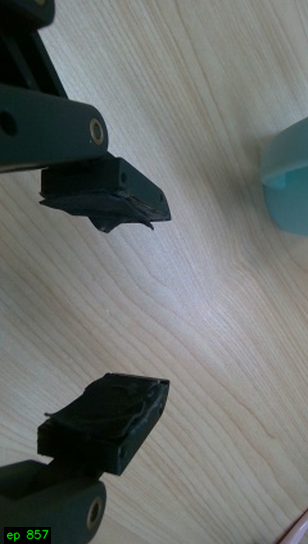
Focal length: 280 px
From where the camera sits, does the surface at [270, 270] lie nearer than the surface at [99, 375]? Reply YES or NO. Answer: NO
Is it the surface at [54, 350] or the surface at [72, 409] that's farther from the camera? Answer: the surface at [54, 350]
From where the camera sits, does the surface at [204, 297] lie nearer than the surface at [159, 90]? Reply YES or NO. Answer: NO
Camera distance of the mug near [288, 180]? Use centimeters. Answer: 15.0 cm
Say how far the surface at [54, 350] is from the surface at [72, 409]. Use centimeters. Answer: 7.2 cm
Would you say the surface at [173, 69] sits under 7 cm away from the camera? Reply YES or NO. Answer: NO
